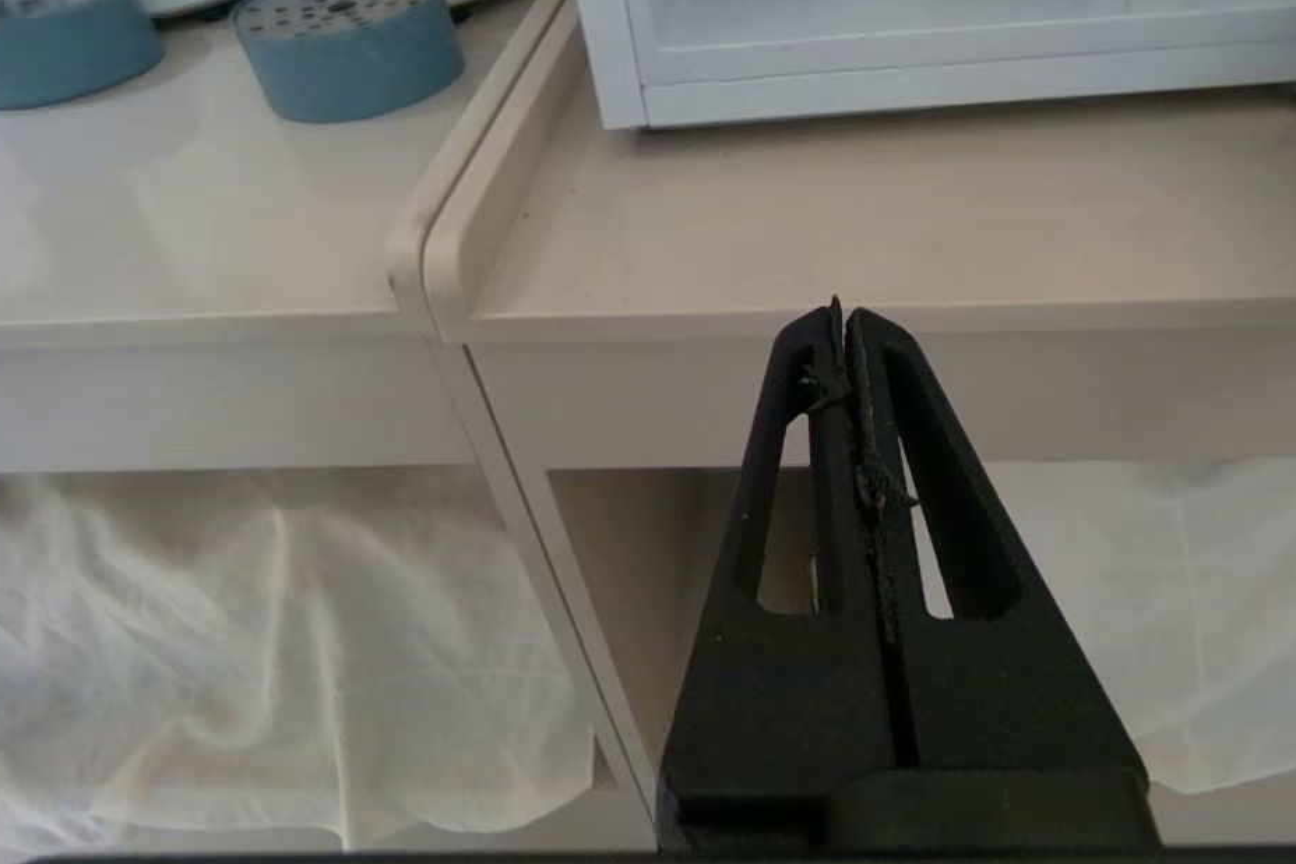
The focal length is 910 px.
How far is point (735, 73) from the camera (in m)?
0.431
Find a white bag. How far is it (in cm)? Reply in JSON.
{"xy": [233, 649], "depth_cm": 71.3}
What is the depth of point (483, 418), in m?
0.425
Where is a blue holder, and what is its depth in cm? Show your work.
Pixel: (345, 32)
Opposite edges: (255, 69), (448, 14)
Span in pixels = sqrt((448 - 255)**2 + (69 - 14)**2) = 201 px
True span ~ 11.0 cm
Depth = focal length * true span / span in pixels = 910 * 11.0 / 201 = 49.8 cm
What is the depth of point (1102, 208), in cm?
39.3
